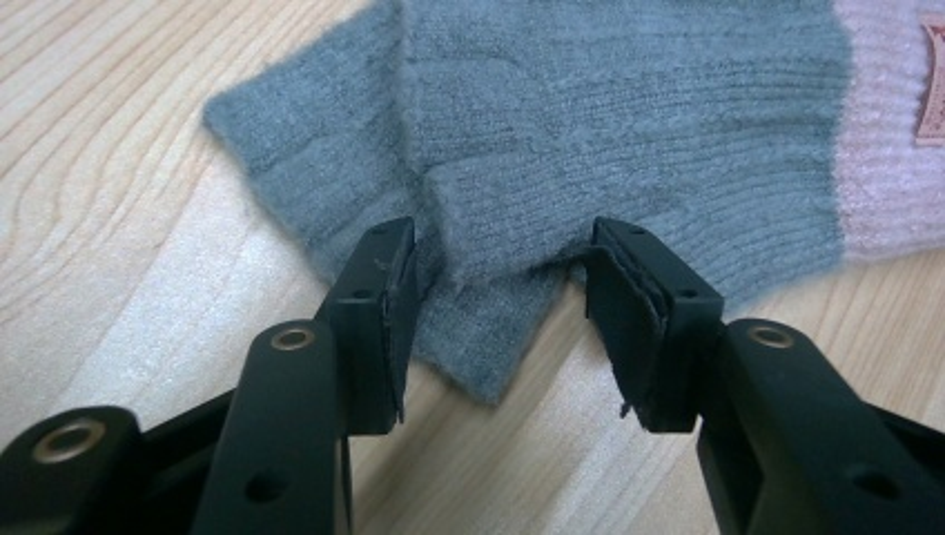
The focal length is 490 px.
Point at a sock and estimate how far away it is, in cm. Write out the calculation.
Pixel: (306, 125)
Edge pixels: (295, 56), (503, 391)
Size in the image = sqrt((503 - 295)^2 + (391 - 56)^2) = 394 px
True size ≈ 9.8 cm
Distance = focal length * true size / size in the image = 490 * 9.8 / 394 = 12.2 cm
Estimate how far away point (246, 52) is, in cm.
12.6
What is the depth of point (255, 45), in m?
0.127
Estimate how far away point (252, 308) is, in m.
0.108
